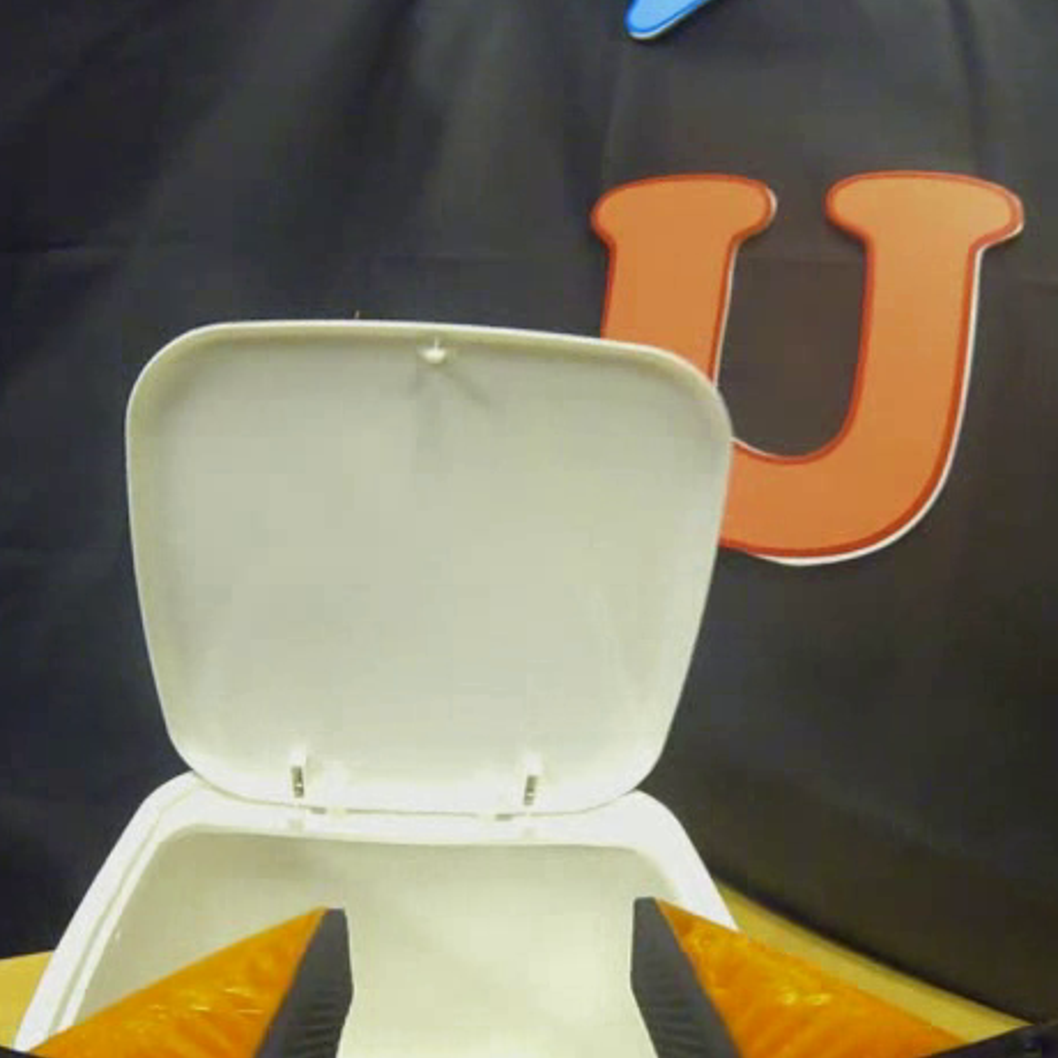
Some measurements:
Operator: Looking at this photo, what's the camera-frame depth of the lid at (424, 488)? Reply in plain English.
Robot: Estimated at 221 millimeters.
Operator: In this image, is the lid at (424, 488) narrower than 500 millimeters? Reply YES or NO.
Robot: YES
